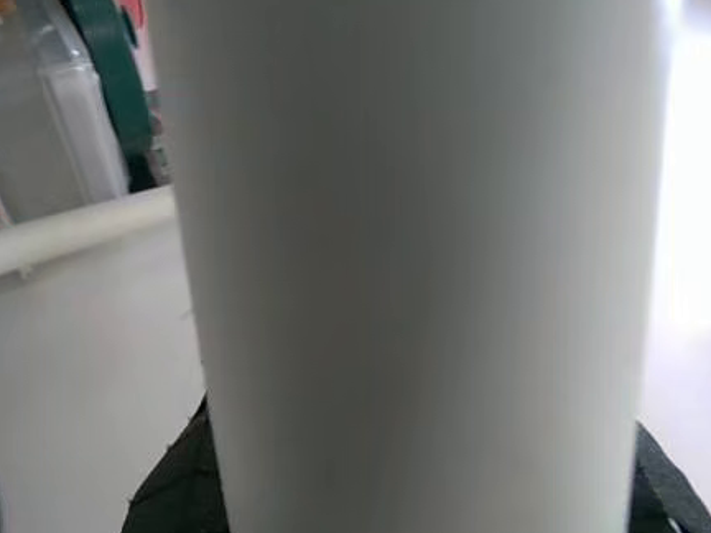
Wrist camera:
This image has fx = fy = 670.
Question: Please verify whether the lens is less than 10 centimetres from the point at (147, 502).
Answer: yep

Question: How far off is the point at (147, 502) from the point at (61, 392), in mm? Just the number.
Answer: 762

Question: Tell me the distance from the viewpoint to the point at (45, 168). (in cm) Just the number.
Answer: 74.9

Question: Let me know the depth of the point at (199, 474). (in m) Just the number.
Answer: 0.072

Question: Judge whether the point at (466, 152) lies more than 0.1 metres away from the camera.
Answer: nope

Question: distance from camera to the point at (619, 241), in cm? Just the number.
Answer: 5.1

